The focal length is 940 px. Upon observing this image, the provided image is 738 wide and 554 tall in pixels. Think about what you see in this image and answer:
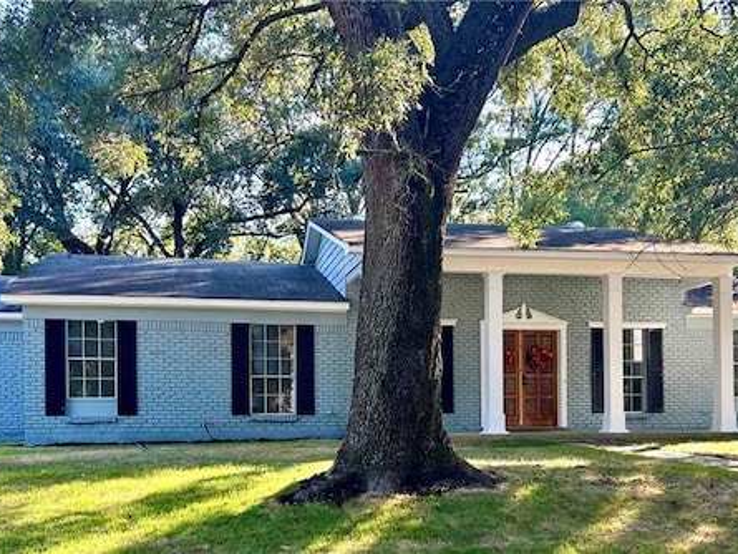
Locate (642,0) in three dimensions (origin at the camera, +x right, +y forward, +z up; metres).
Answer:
(4.12, 14.17, 4.16)

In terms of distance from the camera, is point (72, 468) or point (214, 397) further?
point (214, 397)

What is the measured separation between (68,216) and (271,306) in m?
13.2

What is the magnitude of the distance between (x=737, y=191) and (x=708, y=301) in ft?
22.6

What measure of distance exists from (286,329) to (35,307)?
14.2ft

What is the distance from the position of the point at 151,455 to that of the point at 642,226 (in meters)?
8.26

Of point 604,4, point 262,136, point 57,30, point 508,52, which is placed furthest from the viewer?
point 262,136

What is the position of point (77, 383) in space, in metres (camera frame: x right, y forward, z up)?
(-4.99, 16.13, -1.83)

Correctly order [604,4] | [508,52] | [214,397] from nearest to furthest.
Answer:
[508,52]
[604,4]
[214,397]

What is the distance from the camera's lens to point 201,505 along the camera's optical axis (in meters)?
8.90

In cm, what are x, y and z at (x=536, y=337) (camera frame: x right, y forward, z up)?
(323, 1817, -117)

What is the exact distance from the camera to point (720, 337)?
55.9 ft

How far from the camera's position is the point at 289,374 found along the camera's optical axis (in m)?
17.1

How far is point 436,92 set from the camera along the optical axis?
947cm

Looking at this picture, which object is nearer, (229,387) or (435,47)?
(435,47)

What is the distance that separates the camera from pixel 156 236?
98.0 ft

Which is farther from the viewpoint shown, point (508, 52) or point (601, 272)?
point (601, 272)

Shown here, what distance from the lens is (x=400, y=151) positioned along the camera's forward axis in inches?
354

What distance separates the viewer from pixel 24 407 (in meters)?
17.2

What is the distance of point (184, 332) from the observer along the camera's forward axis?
1650 cm

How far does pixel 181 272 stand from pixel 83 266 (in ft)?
6.25

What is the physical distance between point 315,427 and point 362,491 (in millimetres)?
8191

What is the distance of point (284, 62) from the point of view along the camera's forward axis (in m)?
13.3
